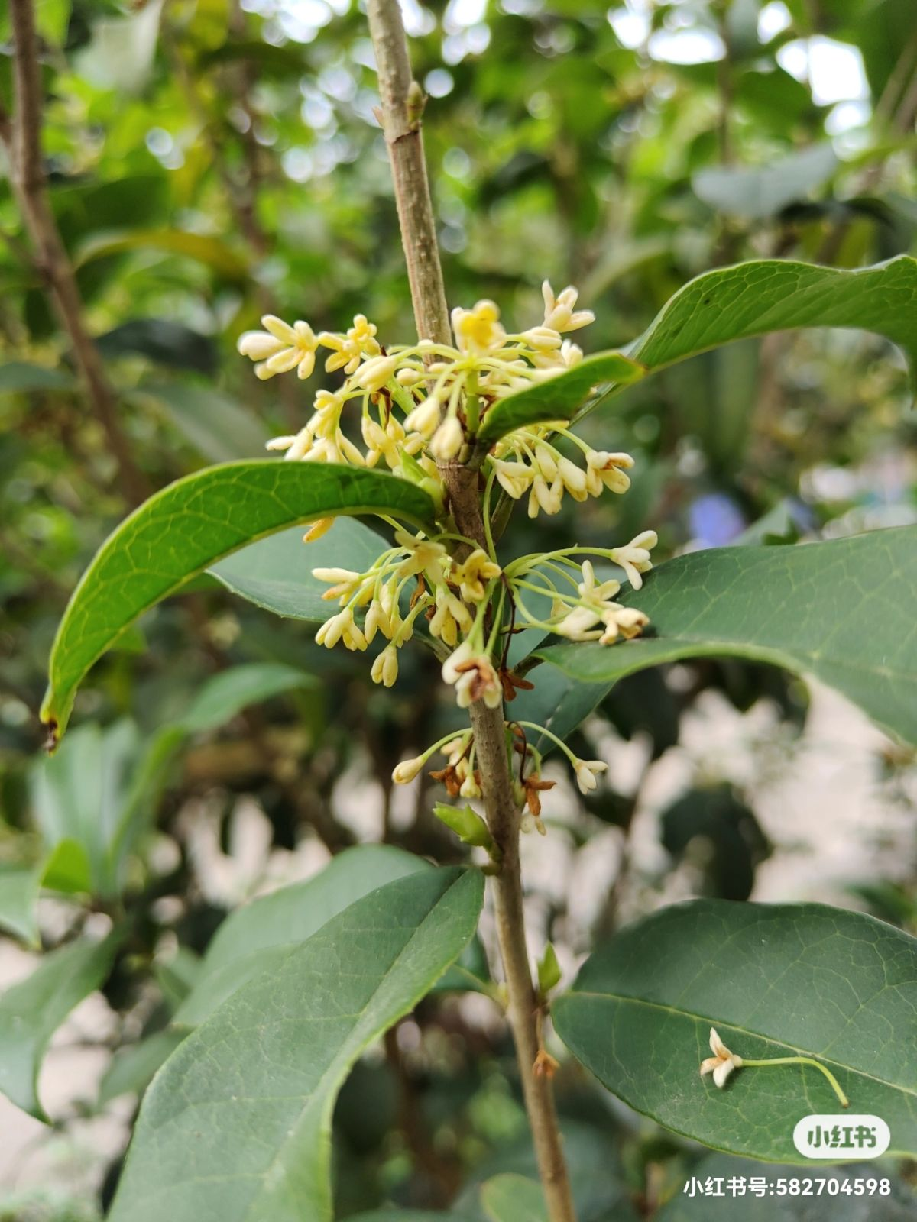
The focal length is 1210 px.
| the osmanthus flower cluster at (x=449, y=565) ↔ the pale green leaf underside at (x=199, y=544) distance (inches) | 1.2 |
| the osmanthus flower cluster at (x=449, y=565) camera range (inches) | 5.7 |
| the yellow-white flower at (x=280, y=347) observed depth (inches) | 6.1 |
